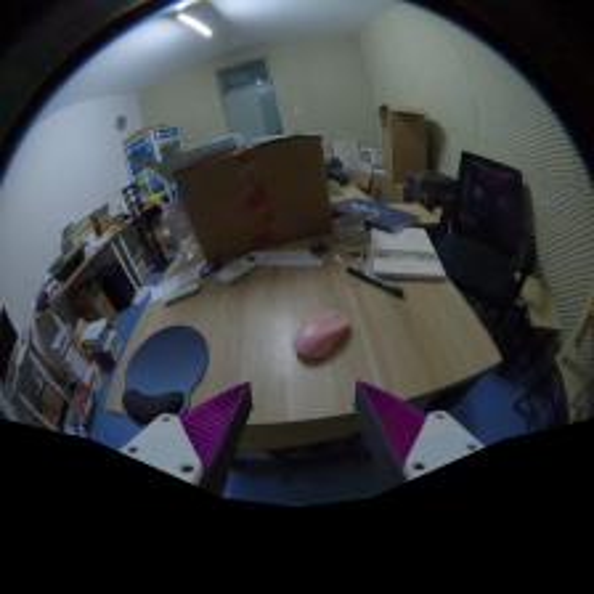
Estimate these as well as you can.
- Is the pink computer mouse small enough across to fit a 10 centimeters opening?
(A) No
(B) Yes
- (B)
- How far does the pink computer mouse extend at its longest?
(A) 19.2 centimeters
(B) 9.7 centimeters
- (B)
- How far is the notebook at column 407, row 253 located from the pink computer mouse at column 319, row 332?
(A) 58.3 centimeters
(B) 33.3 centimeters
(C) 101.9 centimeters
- (B)
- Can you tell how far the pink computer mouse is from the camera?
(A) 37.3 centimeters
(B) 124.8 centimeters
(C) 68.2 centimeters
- (A)
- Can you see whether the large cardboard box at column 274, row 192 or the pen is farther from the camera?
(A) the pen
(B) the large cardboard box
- (B)
